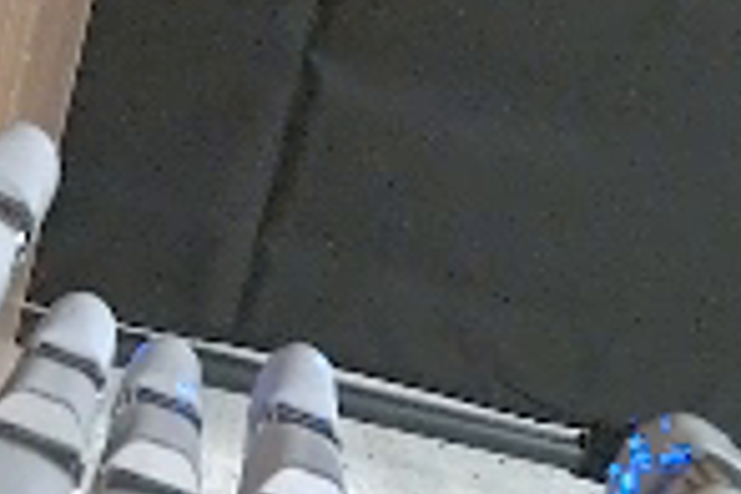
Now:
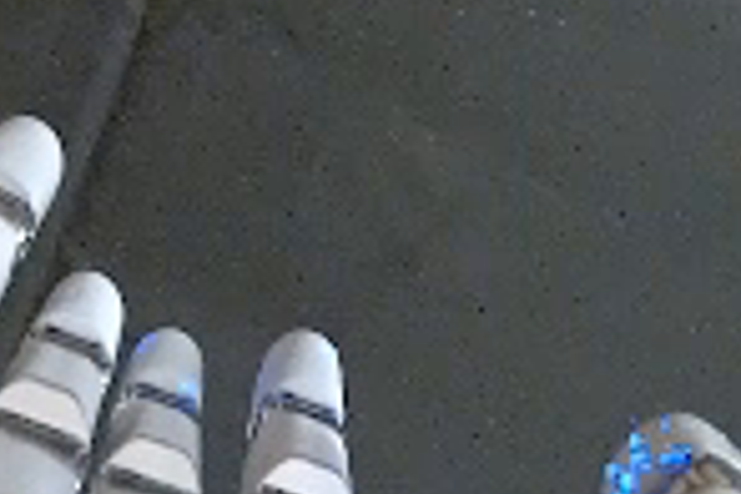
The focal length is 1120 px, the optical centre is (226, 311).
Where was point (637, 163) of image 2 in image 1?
out of view
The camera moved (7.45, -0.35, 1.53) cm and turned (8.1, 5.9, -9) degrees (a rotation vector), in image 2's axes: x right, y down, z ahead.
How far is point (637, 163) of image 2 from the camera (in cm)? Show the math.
Same point in image 1: out of view, so can't triangulate
Depth ≈ 51.7 cm
